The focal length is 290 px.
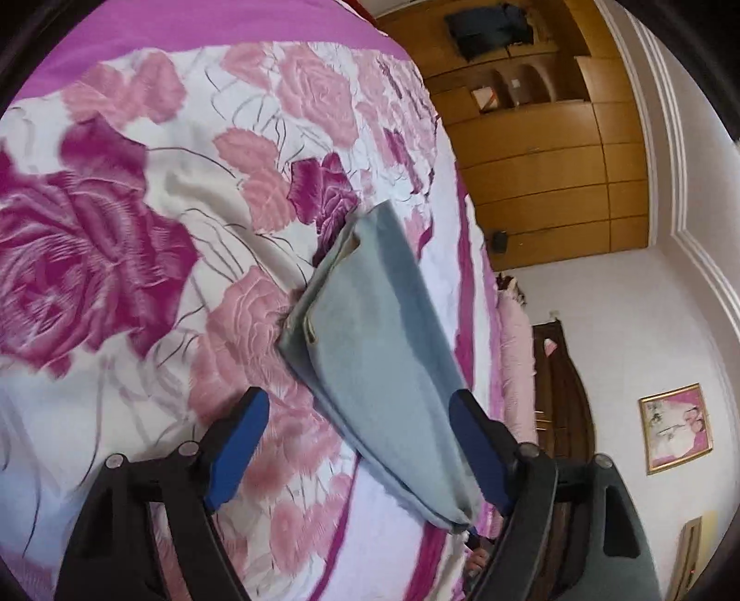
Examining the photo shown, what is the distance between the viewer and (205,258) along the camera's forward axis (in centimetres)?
9.9

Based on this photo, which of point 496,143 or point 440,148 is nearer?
point 440,148

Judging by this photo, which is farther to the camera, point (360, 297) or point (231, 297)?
point (360, 297)

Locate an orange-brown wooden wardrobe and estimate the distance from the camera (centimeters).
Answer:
(546,153), 179.5 centimeters

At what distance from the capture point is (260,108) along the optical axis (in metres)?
0.12

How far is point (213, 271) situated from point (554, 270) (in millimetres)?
3165

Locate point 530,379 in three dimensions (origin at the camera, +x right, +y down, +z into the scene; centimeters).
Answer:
(95.0, 35.3, 132.5)

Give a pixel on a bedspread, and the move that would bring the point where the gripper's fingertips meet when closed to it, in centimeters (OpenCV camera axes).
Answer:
[138, 230], offset (-7.5, -6.4, -5.7)

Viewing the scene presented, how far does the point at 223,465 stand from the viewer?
0.224ft

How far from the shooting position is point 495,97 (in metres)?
1.72

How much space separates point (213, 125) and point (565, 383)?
7.265 ft

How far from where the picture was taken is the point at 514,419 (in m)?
1.13

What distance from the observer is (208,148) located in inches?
3.82

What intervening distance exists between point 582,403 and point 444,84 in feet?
9.60

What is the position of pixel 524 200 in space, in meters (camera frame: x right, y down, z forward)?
(1.586, -1.094, 2.201)

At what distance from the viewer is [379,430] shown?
18.5 cm

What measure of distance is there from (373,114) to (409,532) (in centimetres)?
46.9

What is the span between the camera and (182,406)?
8.5cm

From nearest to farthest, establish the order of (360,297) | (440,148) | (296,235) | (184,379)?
(184,379), (296,235), (360,297), (440,148)
